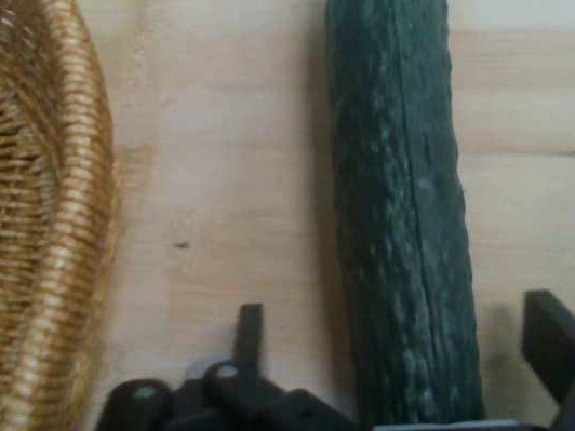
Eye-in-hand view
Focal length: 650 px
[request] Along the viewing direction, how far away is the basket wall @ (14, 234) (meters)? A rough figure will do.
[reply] 0.22 m or so.
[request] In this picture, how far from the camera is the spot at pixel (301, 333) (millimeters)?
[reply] The depth is 207 mm.
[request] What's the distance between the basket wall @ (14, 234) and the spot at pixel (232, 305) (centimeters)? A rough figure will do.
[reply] Estimated: 8 cm.
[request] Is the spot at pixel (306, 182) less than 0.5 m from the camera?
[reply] yes
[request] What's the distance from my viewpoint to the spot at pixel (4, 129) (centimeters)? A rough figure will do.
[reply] About 24 cm.
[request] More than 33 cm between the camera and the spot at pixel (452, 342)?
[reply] no
